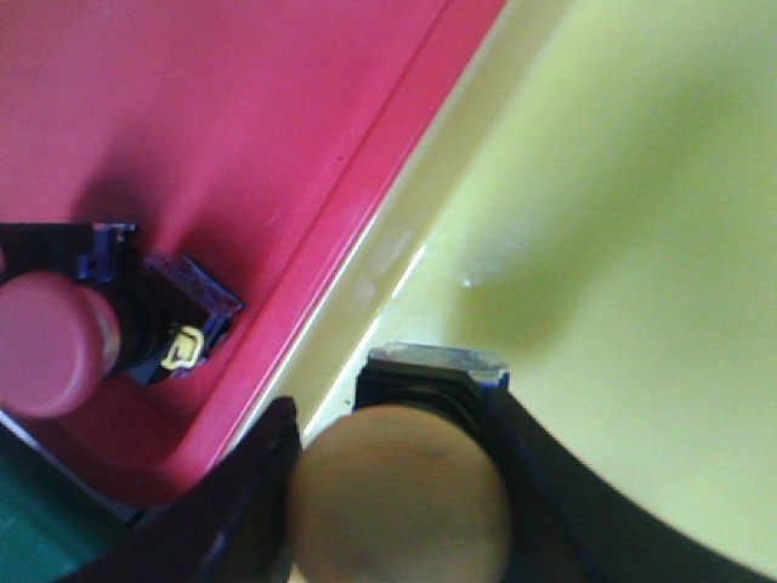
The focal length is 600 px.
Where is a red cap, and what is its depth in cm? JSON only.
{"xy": [61, 337], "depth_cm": 15.8}
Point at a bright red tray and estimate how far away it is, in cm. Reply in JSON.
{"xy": [247, 130], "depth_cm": 22.3}
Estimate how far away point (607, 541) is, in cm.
6.7
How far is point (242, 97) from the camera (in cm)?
22.2
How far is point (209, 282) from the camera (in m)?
0.224
